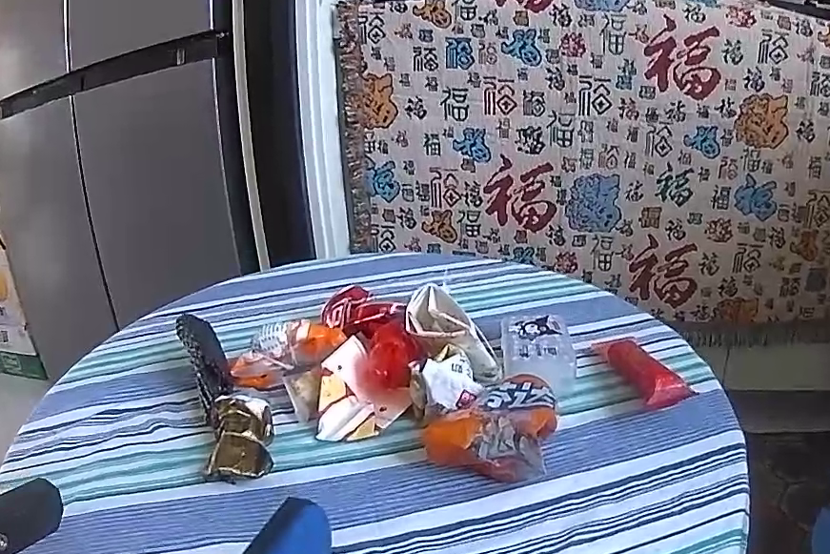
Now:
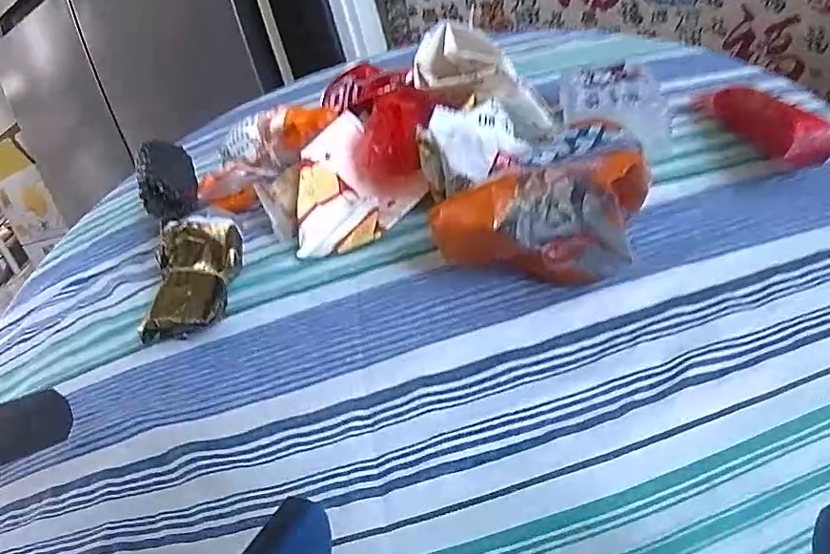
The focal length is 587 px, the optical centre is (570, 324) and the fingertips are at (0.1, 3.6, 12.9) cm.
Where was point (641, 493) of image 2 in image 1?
out of view
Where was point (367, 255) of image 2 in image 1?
[369, 445]
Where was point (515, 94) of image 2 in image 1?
[474, 346]
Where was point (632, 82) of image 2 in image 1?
[552, 336]
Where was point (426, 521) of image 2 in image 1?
out of view
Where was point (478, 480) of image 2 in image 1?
out of view
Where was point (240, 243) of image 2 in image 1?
[271, 418]
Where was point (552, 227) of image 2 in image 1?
[500, 452]
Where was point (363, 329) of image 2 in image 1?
[372, 497]
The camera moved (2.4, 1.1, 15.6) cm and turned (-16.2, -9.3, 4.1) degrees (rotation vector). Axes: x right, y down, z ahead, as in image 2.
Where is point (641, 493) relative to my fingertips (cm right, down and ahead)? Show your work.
Match in image 1: out of view, so can't triangulate
Depth ~ 17.0 cm
Right of the camera ~ 2.1 cm
Down from the camera ~ 5.1 cm
From the fingertips = (right, down, depth) - fingertips = (2.1, 5.1, 17.0) - (0.1, 3.6, 12.9) = (2.0, 1.5, 4.1) cm
If I closed now, would that point be between the fingertips? no
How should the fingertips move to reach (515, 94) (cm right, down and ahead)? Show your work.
Match in image 1: (474, 346)
Lens distortion: too large to triangulate
Depth ~ 28.3 cm
Right of the camera ~ -2.8 cm
Down from the camera ~ -11.7 cm
From the fingertips = (right, down, depth) - fingertips = (-2.8, -11.7, 28.3) - (0.1, 3.6, 12.9) = (-2.9, -15.3, 15.4) cm
If I closed now, would that point be between the fingertips? no
